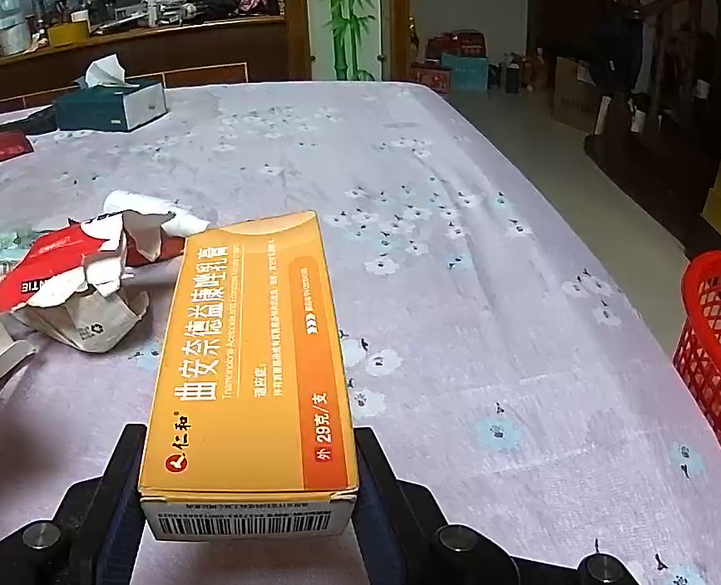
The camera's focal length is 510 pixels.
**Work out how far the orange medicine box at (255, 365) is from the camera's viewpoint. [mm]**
About 121 mm.

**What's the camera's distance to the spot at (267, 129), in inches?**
About 22.9 in.

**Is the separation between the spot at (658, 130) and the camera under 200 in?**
Yes.

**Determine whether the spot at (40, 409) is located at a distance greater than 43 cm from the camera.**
No.

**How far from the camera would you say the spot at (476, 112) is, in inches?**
About 138.9 in.

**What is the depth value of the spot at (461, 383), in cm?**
About 24.4 cm.

